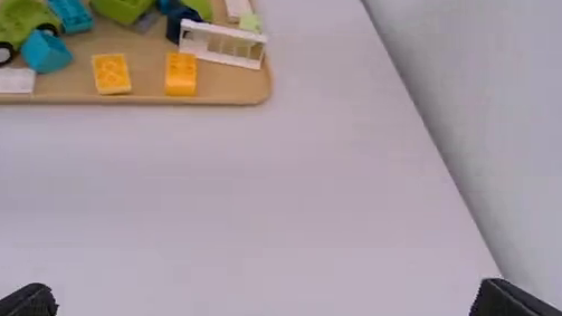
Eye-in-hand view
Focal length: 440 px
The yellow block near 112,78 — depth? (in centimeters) It's roughly 43.7 centimeters from the lens.
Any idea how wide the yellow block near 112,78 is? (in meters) The yellow block near 112,78: about 0.032 meters.
